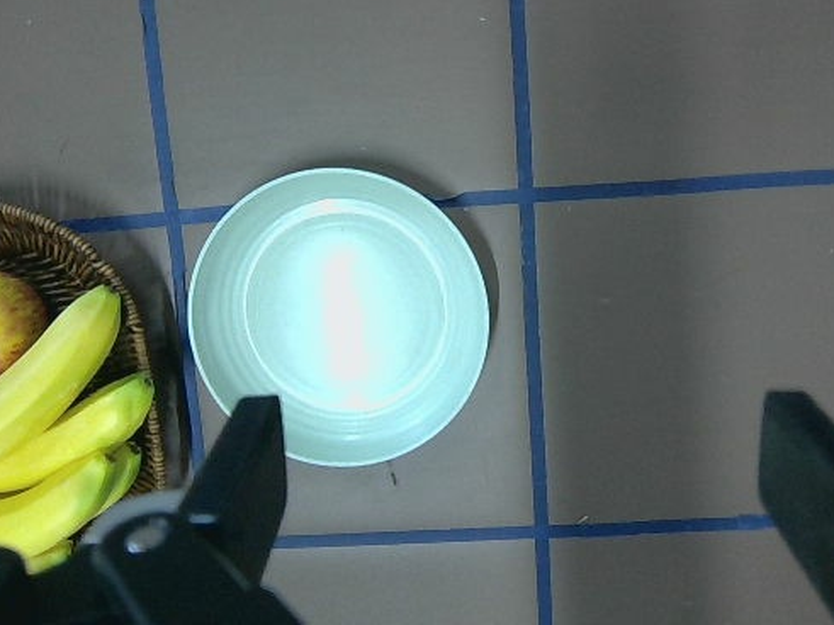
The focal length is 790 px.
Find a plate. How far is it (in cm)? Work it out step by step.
Location: (338, 301)
Opposite edges: (189, 316), (488, 316)
Apparent size = 488 - 189 = 299 px
True size ≈ 19.4 cm
Depth = focal length · true size / apparent size = 790 · 19.4 / 299 = 51.3 cm
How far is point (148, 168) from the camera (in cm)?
52.3
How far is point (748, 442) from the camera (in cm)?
54.1
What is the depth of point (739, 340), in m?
0.528
